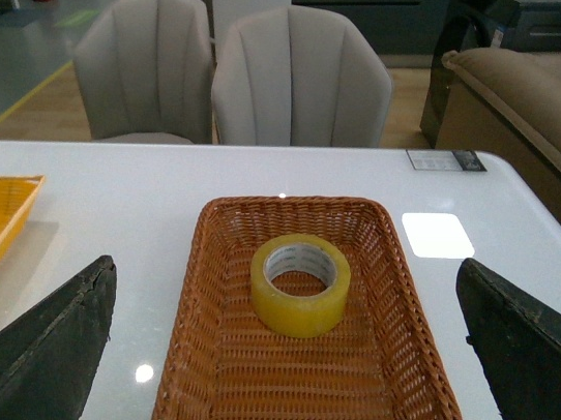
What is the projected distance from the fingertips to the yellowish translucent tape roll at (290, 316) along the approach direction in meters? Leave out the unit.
0.222
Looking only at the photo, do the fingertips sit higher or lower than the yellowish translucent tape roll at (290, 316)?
Higher.
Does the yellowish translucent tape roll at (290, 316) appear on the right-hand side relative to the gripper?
Yes.
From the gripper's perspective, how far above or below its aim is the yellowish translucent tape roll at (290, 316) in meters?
down 0.270
